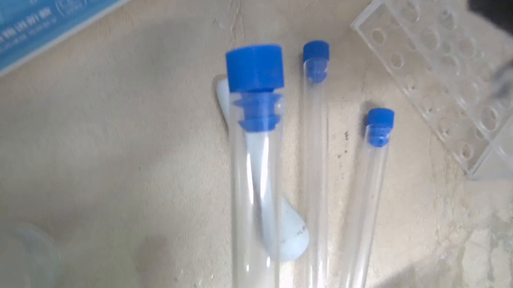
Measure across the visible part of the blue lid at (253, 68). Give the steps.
Real size ≈ 1.4 cm
Edges: (226, 70), (282, 67)
Size in the image = sqrt((282 - 226)^2 + (70 - 67)^2) = 56 px
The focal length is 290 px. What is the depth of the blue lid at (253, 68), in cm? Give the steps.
Depth = focal length * real size / size in the image = 290 * 1.4 / 56 = 7.2 cm
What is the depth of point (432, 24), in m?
0.21
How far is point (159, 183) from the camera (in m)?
0.16
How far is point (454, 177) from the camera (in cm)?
20.4
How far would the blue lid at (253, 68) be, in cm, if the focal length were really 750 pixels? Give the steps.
Depth = focal length * real size / size in the image = 750 * 1.4 / 56 = 18.8 cm
